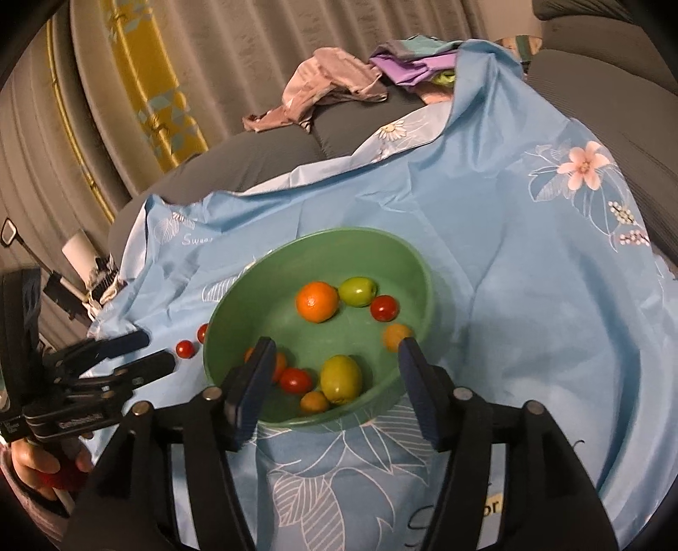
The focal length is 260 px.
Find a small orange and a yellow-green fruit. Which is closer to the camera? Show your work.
Small orange: pixel (316, 299), depth ≈ 26.9 cm
Yellow-green fruit: pixel (340, 374), depth ≈ 19.9 cm
Depths: 19.9 < 26.9
Closer to the camera: yellow-green fruit
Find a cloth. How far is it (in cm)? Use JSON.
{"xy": [406, 73], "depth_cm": 42.6}
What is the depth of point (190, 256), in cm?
52.3
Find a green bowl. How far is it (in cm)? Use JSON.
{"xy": [257, 307], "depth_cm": 28.5}
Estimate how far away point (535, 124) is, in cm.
34.8
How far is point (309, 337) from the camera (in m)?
0.276
